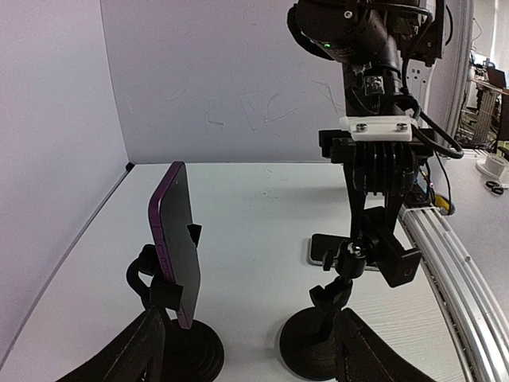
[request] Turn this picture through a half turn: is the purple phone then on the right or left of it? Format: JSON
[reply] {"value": "right"}
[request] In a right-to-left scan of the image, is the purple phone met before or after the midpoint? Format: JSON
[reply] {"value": "after"}
